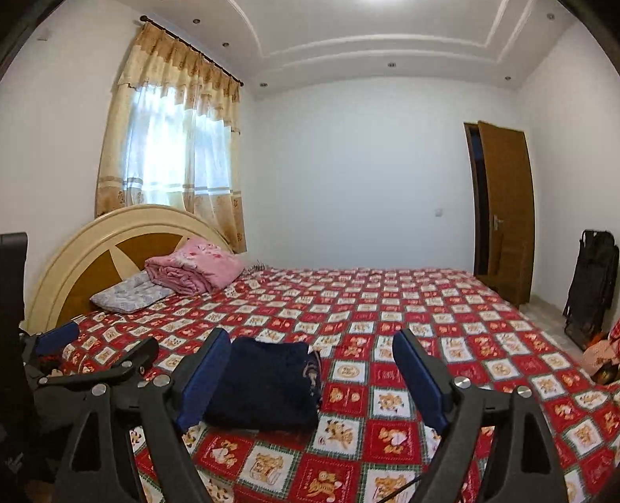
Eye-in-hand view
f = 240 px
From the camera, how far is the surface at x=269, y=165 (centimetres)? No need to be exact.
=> Approximately 266 cm.
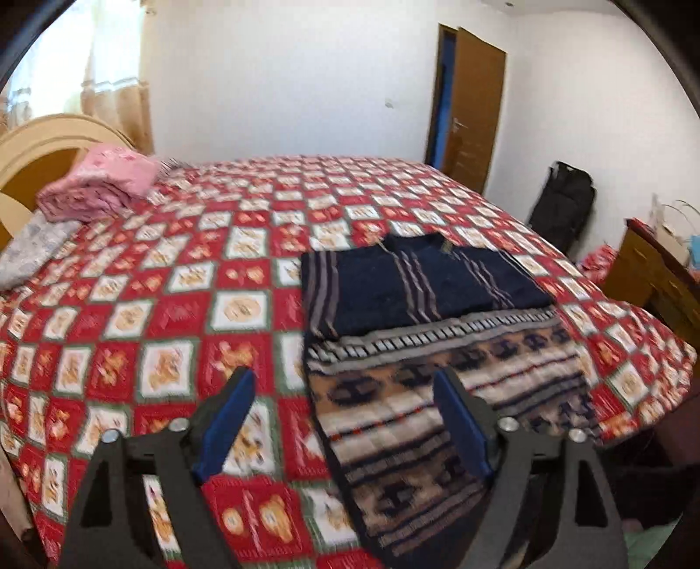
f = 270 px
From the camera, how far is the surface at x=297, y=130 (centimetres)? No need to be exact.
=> Approximately 191 cm.
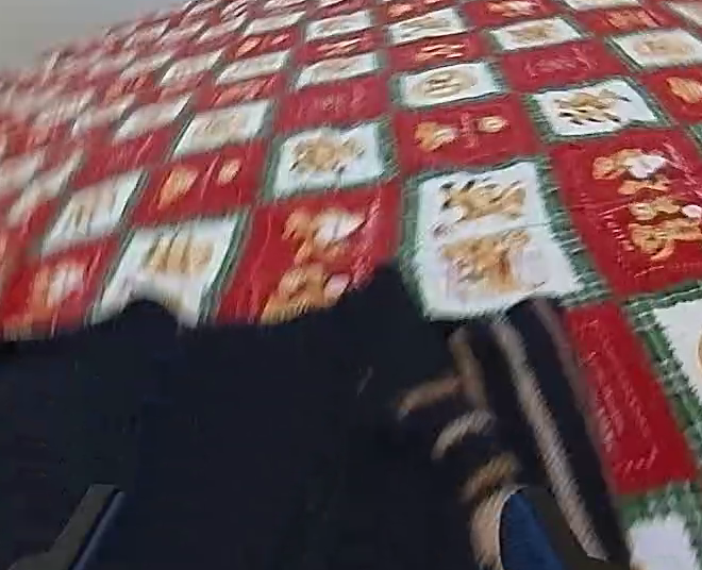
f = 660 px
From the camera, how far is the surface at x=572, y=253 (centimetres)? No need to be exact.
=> Approximately 31 cm.
